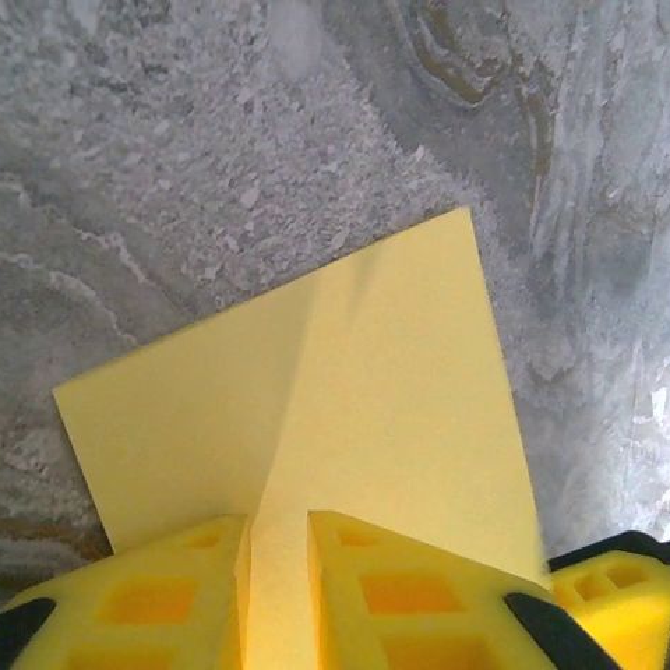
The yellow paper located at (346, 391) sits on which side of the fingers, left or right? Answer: Right.
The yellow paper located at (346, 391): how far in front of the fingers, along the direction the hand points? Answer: Around 0.027 m.
